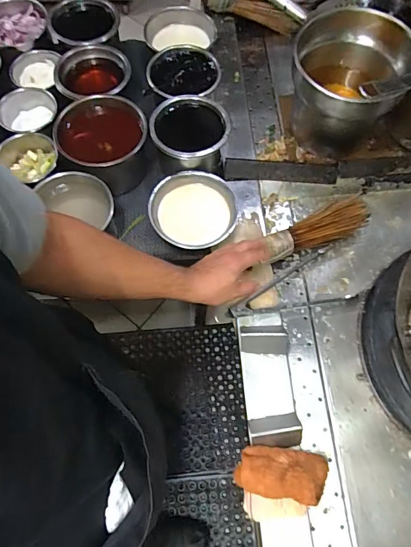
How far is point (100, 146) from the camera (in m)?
0.755
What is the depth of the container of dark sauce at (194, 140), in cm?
82.4
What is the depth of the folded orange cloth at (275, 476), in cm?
60.6
